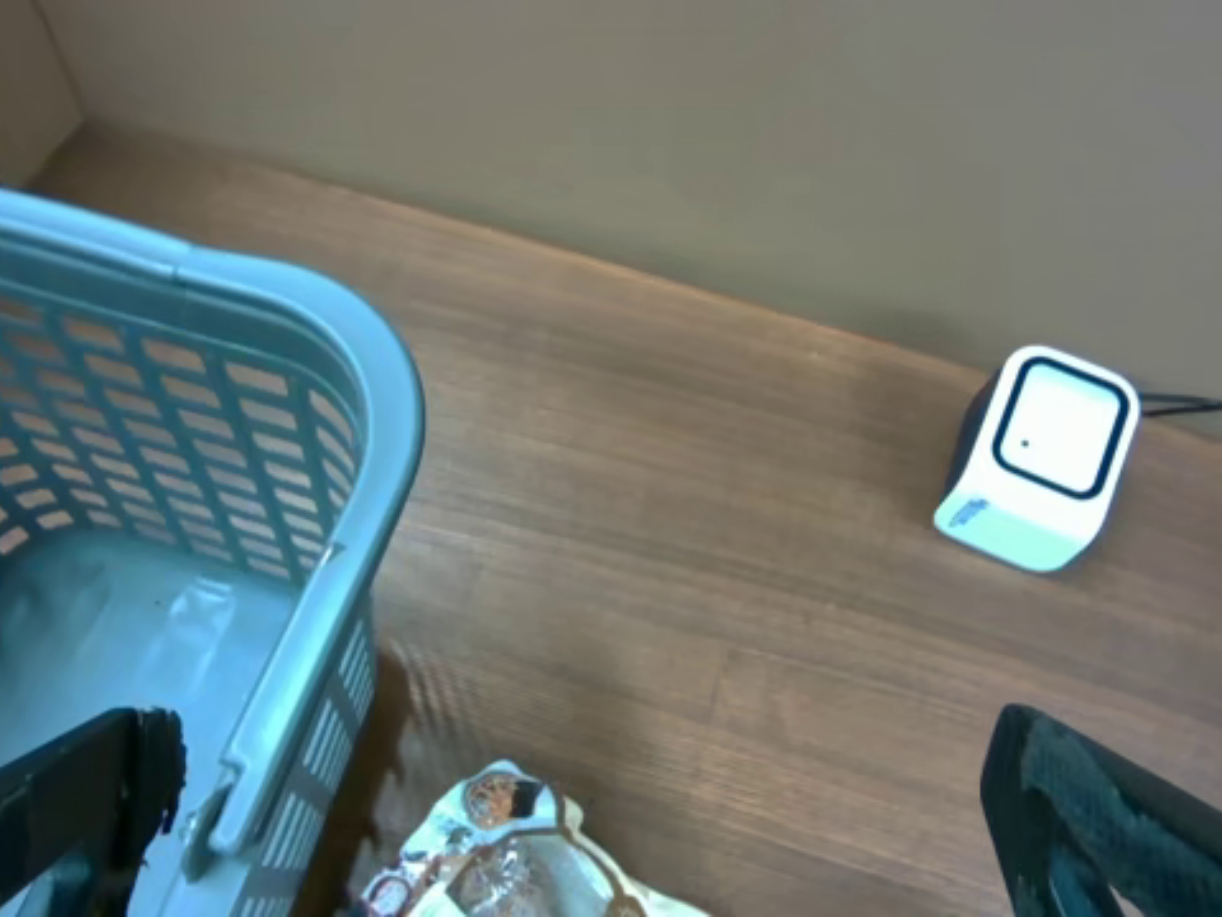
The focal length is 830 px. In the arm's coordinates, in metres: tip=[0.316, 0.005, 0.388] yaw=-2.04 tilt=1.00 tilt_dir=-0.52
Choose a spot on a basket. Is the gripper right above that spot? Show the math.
Basket: pixel (90, 408)
Spot straight below the gripper: (512, 906)
Gap right in the image ≈ -0.208 m
Gap up in the image ≈ 0.193 m
Image right, in the arm's axes = (cos(yaw), sin(yaw)) = (cos(-2.04), sin(-2.04)) = (-0.452, -0.892)
Image up, in the arm's axes = (-sin(yaw), cos(yaw)) = (0.892, -0.452)
Move = gap right × image right + gap up × image up = -0.208 × (-0.452, -0.892) + 0.193 × (0.892, -0.452) = (0.266, 0.098) m
Target = tip + move = (0.316, 0.005) + (0.266, 0.098) = (0.582, 0.103) m
Length of the move = √(0.266² + 0.098²) = 0.283 m
Lined up (within 0.02 m)? 0.283 ≥ 0.02, so no
